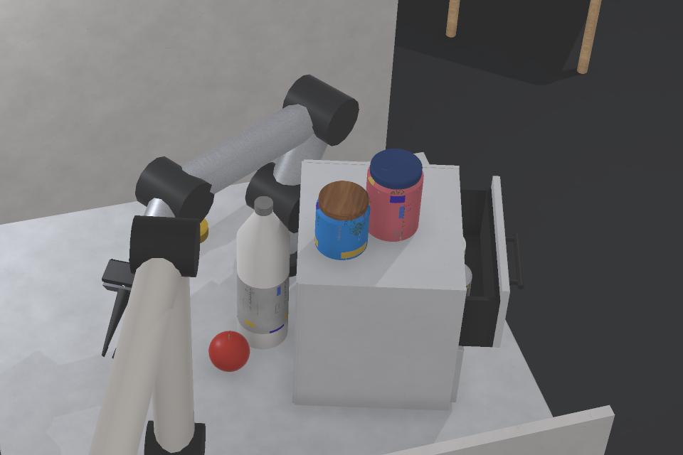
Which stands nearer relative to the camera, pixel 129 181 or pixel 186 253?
pixel 186 253

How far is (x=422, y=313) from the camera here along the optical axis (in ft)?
7.816

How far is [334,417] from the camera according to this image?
253.4cm

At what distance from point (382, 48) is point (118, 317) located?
915mm

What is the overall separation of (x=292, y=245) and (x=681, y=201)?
4.740 feet

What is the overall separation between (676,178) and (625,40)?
1.847 feet

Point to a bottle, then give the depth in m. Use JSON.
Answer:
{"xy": [262, 277], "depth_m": 2.502}

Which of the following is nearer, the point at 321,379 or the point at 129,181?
the point at 321,379

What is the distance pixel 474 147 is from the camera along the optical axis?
3934mm

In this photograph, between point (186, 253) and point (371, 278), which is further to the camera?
point (371, 278)

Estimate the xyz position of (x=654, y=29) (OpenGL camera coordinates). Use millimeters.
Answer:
(884, 560, -4317)

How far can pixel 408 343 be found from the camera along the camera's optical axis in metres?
2.434

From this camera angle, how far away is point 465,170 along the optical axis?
3.871 meters

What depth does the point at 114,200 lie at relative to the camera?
3185mm

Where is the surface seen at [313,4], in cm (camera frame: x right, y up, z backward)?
(-5.5, 43.4, -297.3)

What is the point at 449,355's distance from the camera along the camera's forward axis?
2.454m

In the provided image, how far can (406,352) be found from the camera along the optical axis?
96.45 inches

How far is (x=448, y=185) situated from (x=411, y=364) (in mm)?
299
